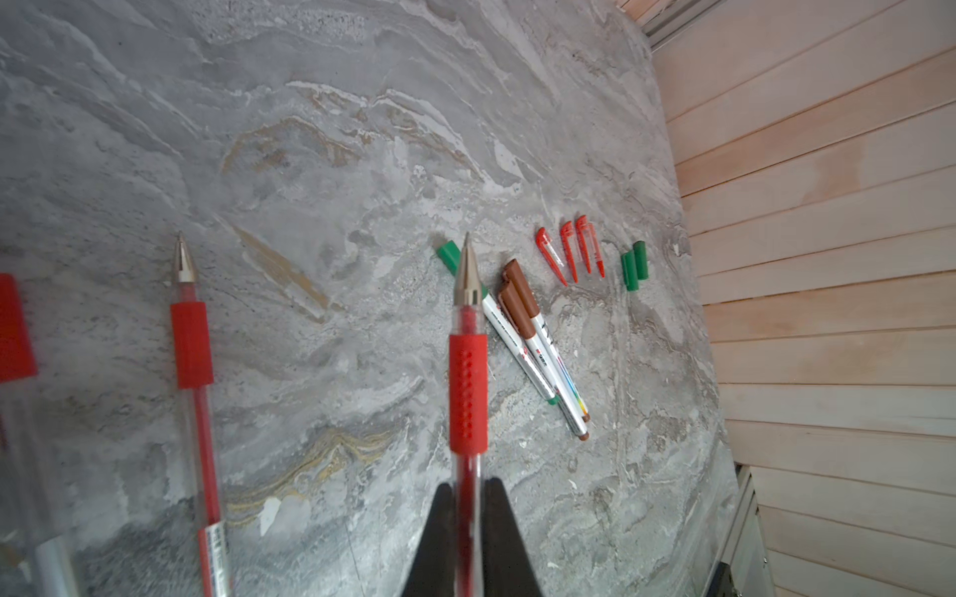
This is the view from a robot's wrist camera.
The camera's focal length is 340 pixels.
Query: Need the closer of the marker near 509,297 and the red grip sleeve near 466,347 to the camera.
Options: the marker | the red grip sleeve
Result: the red grip sleeve
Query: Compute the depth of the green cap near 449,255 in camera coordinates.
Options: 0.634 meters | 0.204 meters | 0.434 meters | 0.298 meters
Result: 0.204 meters
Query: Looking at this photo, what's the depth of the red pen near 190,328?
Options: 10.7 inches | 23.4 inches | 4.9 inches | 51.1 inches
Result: 4.9 inches
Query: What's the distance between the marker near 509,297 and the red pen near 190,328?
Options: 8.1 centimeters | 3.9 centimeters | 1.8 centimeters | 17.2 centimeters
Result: 17.2 centimeters
